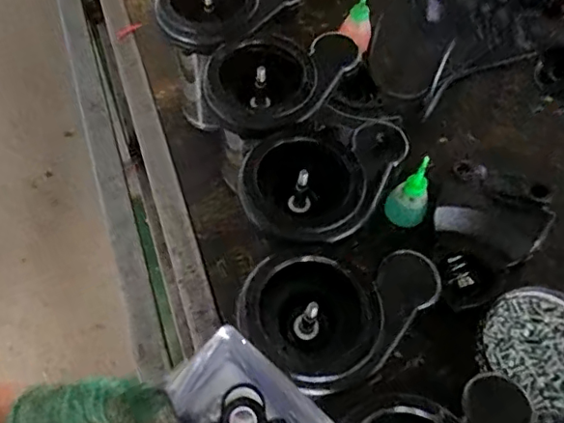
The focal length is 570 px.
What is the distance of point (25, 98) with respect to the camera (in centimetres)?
165.4

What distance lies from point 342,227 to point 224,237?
0.224m

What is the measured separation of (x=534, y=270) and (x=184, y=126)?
18.46 inches

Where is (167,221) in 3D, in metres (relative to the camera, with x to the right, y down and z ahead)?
(-0.143, 0.013, 0.700)

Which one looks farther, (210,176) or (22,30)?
(22,30)

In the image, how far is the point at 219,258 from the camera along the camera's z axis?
0.675 metres

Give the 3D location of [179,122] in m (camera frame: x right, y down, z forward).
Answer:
(-0.141, -0.122, 0.766)

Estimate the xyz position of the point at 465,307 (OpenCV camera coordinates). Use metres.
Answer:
(0.199, 0.105, 0.631)

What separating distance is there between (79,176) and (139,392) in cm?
159.2

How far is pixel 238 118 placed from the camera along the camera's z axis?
1.842 feet

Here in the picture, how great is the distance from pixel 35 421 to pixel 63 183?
1.577 meters

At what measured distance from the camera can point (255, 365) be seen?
1.082 ft

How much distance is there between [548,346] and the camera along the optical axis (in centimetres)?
62.0

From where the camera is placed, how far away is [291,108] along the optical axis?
567 mm

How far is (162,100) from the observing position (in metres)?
0.788

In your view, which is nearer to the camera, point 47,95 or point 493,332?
point 493,332

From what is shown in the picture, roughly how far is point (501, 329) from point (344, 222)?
0.254 m

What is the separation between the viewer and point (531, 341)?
0.623m

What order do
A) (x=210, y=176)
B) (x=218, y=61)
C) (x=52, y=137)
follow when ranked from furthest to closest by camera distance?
(x=52, y=137)
(x=210, y=176)
(x=218, y=61)

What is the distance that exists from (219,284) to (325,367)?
0.259 metres

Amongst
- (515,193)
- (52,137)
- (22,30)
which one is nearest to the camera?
(515,193)

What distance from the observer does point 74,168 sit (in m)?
1.769

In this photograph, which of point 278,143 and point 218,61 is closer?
point 278,143
